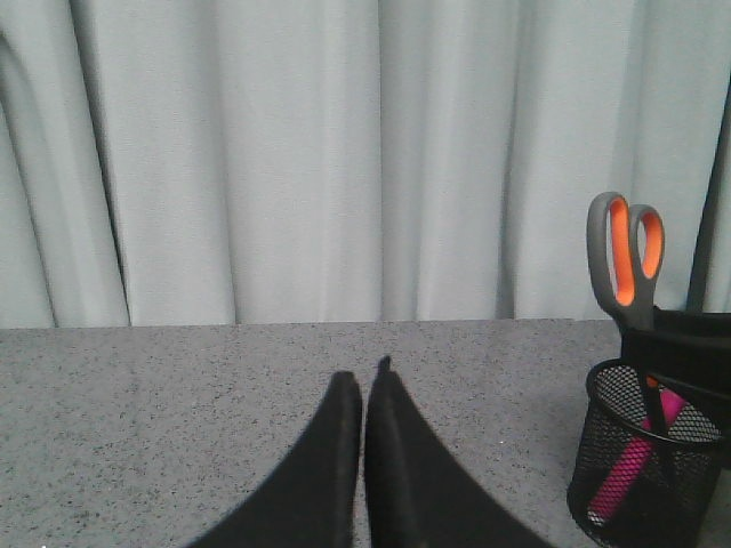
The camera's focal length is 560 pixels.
depth at the spot at (23, 347): 54.8 cm.
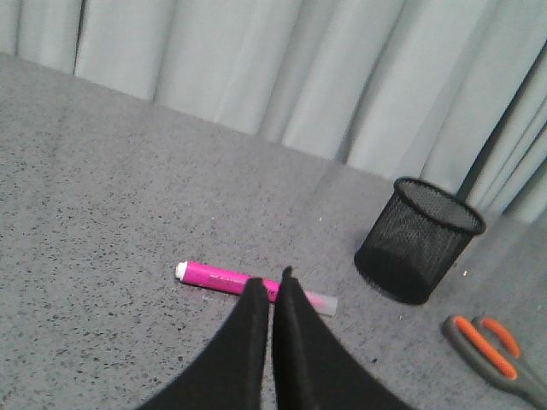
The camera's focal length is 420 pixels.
depth at the spot at (151, 207): 39.0 cm.
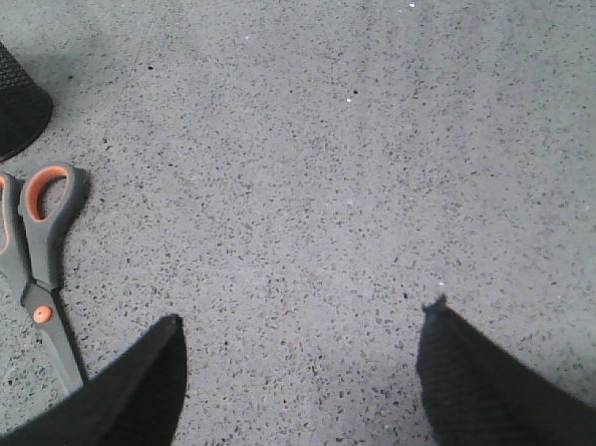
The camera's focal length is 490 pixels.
depth at the spot at (15, 203): 32.8 cm.
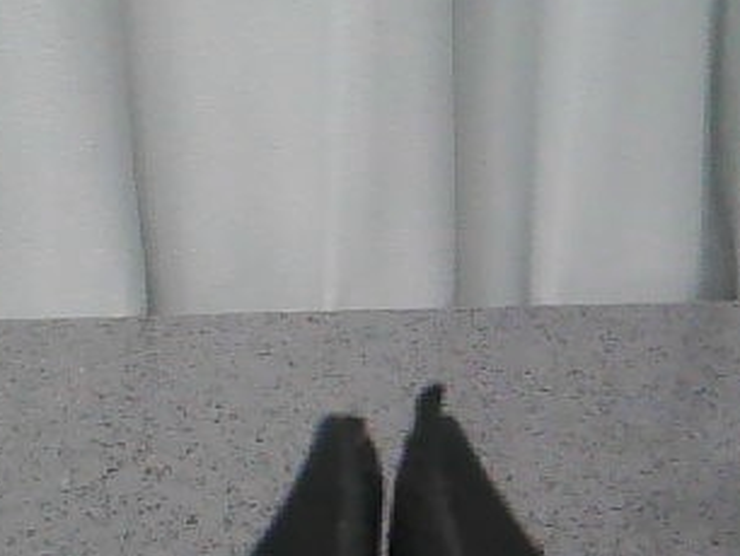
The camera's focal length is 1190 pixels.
depth at the spot at (363, 467): 10.0 cm.
